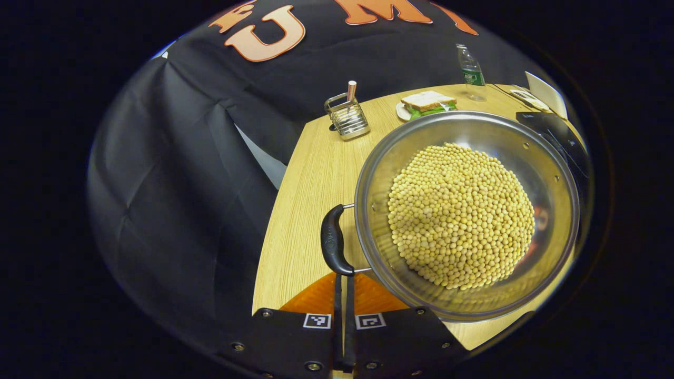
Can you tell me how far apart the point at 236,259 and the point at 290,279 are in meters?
0.446

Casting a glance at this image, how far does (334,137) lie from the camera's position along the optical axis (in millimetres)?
377

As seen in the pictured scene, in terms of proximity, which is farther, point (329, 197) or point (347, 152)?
point (347, 152)

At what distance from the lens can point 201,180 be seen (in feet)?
1.360

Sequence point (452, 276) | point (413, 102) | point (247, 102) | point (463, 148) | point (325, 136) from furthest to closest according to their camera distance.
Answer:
point (247, 102) → point (325, 136) → point (413, 102) → point (463, 148) → point (452, 276)

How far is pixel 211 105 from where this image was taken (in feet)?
1.376

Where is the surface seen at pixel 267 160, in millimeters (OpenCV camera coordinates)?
(-297, -150, 658)

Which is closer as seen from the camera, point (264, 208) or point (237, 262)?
point (237, 262)

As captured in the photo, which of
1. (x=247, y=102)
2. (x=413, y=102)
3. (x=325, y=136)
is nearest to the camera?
(x=413, y=102)

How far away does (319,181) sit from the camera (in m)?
0.283

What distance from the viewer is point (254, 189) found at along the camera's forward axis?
59.1 cm

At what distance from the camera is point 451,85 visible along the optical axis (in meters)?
0.371

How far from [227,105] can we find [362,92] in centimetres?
53.0

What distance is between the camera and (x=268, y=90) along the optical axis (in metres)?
0.501

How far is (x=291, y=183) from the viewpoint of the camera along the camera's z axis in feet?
1.039

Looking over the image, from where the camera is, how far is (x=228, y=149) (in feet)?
1.656

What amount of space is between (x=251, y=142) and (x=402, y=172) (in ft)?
2.026

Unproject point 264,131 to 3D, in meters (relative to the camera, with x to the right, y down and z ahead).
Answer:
(-0.298, -0.279, 0.598)

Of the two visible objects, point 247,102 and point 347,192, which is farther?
point 247,102

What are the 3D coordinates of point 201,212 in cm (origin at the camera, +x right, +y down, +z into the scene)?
(-43.4, 7.9, 40.1)

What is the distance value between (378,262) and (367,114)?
41.9cm

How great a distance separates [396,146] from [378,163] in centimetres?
4.1

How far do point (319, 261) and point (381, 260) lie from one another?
92mm
